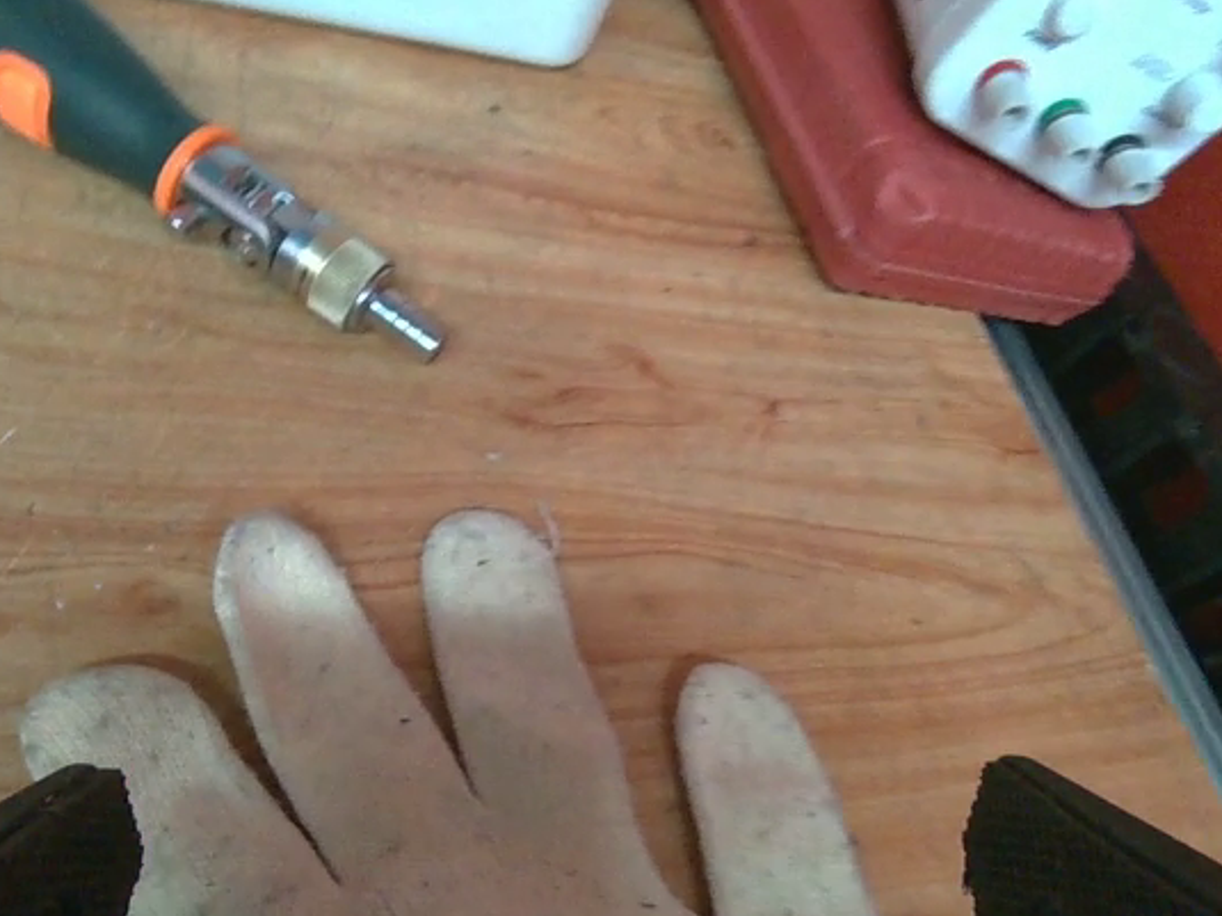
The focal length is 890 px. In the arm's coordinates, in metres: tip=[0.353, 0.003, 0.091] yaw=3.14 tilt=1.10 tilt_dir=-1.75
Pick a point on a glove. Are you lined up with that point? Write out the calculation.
Glove: at (471, 901)
Going straight down, the gripper lands at: (424, 911)
Gap right in the image ≈ 0.009 m
Gap up in the image ≈ 0.002 m
Image right, in the arm's axes = (cos(yaw), sin(yaw)) = (cos(3.14), sin(3.14)) = (-1.000, 0.002)
Image up, in the arm's axes = (-sin(yaw), cos(yaw)) = (-0.002, -1.000)
Move = gap right × image right + gap up × image up = 0.009 × (-1.000, 0.002) + 0.002 × (-0.002, -1.000) = (-0.009, -0.002) m
Goal = tip + move = (0.353, 0.003) + (-0.009, -0.002) = (0.344, 0.001) m
Length of the move = √((-0.009)² + (-0.002)²) = 0.009 m
Lined up (within 0.02 m)? 0.009 < 0.02, so yes
